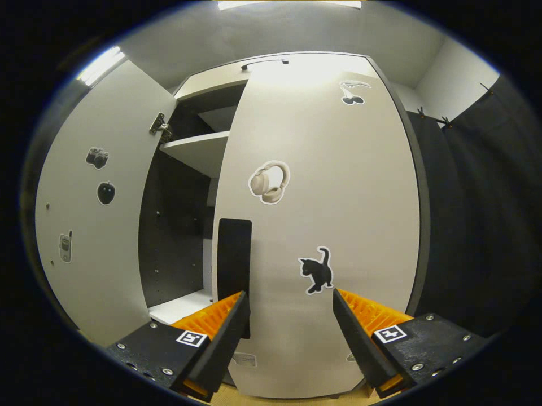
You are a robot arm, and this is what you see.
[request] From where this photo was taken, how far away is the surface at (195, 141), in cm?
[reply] Roughly 34.9 centimetres.
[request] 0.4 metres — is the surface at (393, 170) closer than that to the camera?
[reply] Yes.
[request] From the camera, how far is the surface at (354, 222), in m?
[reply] Roughly 0.180 metres.
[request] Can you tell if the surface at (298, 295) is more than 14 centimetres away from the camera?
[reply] Yes.
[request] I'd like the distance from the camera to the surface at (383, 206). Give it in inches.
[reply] Roughly 7.0 inches.
